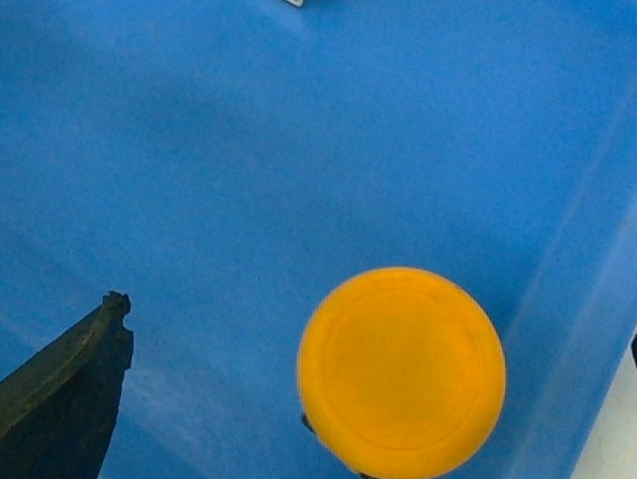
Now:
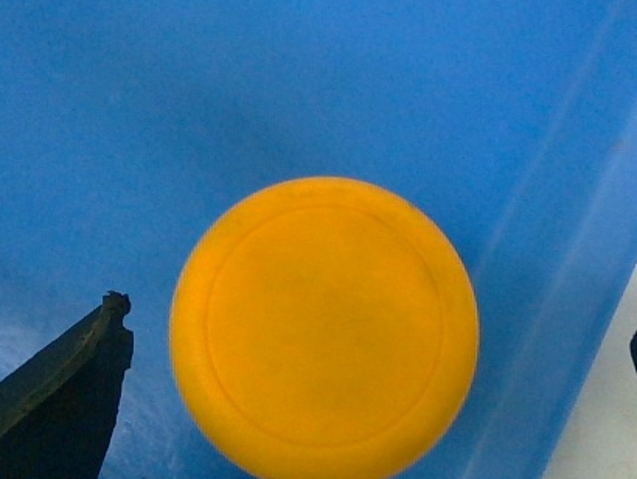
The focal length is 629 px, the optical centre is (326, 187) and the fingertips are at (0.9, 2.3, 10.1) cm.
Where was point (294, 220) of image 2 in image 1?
[378, 298]
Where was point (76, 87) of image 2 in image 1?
[187, 176]
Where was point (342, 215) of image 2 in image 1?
[410, 295]
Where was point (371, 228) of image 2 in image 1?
[430, 304]
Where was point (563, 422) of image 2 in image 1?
[582, 444]
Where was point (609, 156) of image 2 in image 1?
[616, 234]
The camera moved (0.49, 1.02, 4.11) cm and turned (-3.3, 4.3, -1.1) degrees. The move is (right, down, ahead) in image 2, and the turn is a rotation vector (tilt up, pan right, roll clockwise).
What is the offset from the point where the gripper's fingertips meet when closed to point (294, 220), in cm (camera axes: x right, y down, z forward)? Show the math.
Match in image 1: (378, 298)
Lens distortion: small
Without the rotation = (378, 298) rotated by (3.3, -4.3, 1.1) degrees = (329, 261)
Parallax in y = 261 - 220 = 41 px
Pixels from centre = 261 - 187 = 74 px
Depth = (focal length * move down - pixels from centre * move ahead) / parallax = (629 * 1.02 - 74 * 4.11) / 41 = (641.58 - 304.14) / 41 = 337.44 / 41 = 8.2 cm
Right of the camera = (x - centre x) * depth / focal length = (294 - 326) * 8.2 / 629 = -0.4 cm
Down from the camera = (y - centre y) * depth / focal length = (220 - 187) * 8.2 / 629 = 0.4 cm
Offset = (right, down, depth) - fingertips = (-0.4, 0.4, 8.2) - (0.9, 2.3, 10.1) = (-1.3, -1.9, -1.9) cm
Between the fingers? no
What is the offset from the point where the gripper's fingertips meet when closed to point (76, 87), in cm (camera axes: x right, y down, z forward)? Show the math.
Match in image 1: (187, 176)
Lens distortion: small
Without the rotation = (187, 176) rotated by (3.3, -4.3, 1.1) degrees = (137, 136)
Parallax in x = 137 - 76 = 61 px
Pixels from centre = 137 - 326 = -189 px
Depth = (focal length * move right - pixels from centre * move ahead) / parallax = (629 * 0.49 - (-189) * 4.11) / 61 = (308.21 - (-776.79)) / 61 = 1085 / 61 = 17.8 cm
Right of the camera = (x - centre x) * depth / focal length = (76 - 326) * 17.8 / 629 = -7.1 cm
Down from the camera = (y - centre y) * depth / focal length = (87 - 187) * 17.8 / 629 = -2.8 cm
Offset = (right, down, depth) - fingertips = (-7.1, -2.8, 17.8) - (0.9, 2.3, 10.1) = (-8.0, -5.1, 7.7) cm
Between the fingers? no
